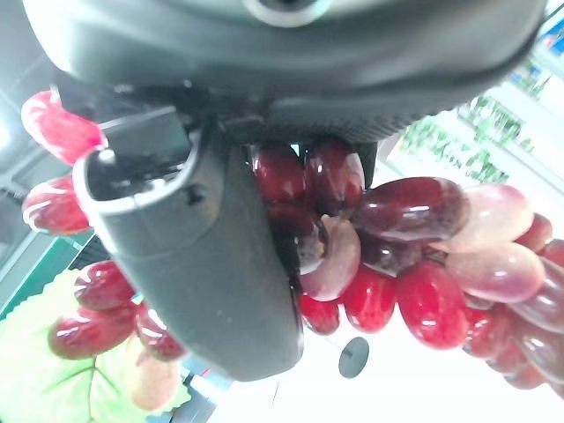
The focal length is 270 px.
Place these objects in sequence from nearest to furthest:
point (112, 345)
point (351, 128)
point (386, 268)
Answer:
point (351, 128)
point (386, 268)
point (112, 345)

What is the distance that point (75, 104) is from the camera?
1.84 inches

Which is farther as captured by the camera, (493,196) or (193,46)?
(493,196)

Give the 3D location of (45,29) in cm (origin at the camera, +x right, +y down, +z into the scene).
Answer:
(-3.4, -2.7, 3.7)

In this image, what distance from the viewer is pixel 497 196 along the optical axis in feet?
0.258

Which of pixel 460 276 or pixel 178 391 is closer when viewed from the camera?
pixel 460 276

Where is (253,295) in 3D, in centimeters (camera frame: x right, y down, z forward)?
(-0.8, 1.9, 6.6)

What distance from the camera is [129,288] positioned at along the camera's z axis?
0.339 feet

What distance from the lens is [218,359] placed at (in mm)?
76

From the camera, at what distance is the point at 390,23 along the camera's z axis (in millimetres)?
38

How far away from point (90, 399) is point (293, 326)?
0.348 ft

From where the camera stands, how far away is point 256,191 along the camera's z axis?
2.62 inches

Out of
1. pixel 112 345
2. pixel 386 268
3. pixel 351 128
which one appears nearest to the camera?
pixel 351 128

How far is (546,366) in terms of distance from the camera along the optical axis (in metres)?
0.085

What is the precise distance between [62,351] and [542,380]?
0.183 meters

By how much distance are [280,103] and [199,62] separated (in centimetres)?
1.6

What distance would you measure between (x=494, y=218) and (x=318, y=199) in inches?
2.03

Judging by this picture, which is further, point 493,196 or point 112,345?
point 112,345

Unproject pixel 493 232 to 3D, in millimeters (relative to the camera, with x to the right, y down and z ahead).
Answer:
(61, 4, 77)

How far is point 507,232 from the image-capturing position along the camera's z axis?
0.256ft

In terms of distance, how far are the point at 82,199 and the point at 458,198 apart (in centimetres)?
8.8

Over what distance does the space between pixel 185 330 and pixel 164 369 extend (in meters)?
0.058

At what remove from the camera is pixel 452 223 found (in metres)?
0.073
